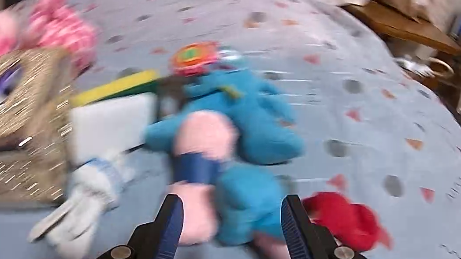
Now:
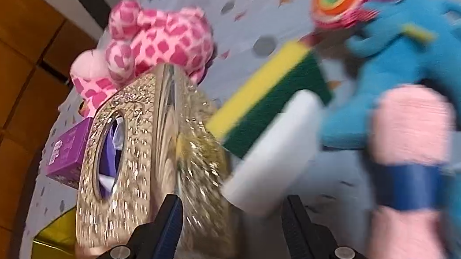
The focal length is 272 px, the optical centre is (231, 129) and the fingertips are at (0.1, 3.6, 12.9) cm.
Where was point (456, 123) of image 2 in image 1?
[237, 144]
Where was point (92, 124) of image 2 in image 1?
out of view
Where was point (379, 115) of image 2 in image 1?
[183, 124]
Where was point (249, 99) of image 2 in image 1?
[100, 94]
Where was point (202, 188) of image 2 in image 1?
[54, 137]
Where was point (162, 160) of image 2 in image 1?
[41, 101]
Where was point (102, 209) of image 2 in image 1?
out of view
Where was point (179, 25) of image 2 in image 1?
[83, 30]
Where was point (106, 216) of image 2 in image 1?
out of view
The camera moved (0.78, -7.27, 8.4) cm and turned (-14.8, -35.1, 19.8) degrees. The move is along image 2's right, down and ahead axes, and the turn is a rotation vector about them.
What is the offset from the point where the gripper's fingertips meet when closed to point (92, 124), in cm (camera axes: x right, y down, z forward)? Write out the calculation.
Same point in image 1: out of view, so can't triangulate
Depth by eye ≈ 24.9 cm
Right of the camera ≈ -14.0 cm
Down from the camera ≈ -0.4 cm
From the fingertips = (right, down, depth) − fingertips = (-14.0, -0.4, 24.9) − (0.1, 3.6, 12.9) = (-14.1, -4.0, 12.0) cm
Between the fingers? no
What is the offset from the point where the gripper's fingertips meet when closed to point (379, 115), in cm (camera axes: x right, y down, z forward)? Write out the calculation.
Same point in image 1: (183, 124)
Lens distortion: large, but it mostly cancels out here
With the camera's turn undone = (183, 124) rotated by (14.8, 35.1, -19.8) degrees = (344, 34)
Parallax in y = 34 − 115 = -81 px
Pixels from centre = 34 − 129 = -95 px
Depth = (focal length × move down − pixels from centre × move ahead) / parallax = (272 × (-7.27) − (-95) × 8.4) / (-81) = (-1977.44 − (-798)) / (-81) = -1179.44 / (-81) = 14.6 cm
Right of the camera ≈ 8.9 cm
Down from the camera ≈ -0.8 cm
From the fingertips = (right, down, depth) − fingertips = (8.9, -0.8, 14.6) − (0.1, 3.6, 12.9) = (8.8, -4.4, 1.7) cm
Between the fingers? no
